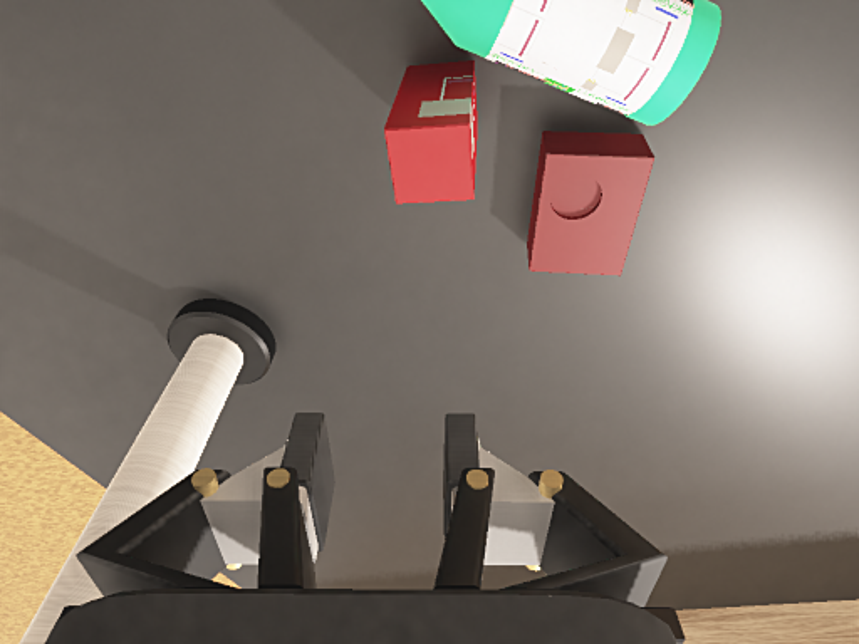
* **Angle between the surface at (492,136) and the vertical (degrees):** 90°
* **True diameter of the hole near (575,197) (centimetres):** 3 cm
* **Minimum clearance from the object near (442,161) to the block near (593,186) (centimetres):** 4 cm
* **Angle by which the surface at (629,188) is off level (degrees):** 0°
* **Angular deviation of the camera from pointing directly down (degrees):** 42°
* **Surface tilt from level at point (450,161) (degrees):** 0°
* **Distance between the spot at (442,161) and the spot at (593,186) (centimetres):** 12 cm
